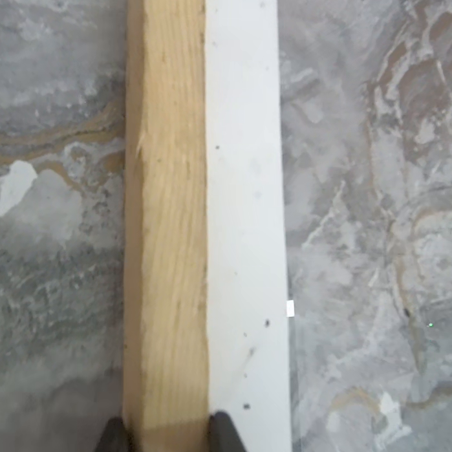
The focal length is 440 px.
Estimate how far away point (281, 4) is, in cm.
12.6
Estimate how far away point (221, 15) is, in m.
0.12
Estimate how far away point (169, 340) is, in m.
0.09
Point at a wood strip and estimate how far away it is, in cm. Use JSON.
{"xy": [165, 156], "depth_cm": 9.3}
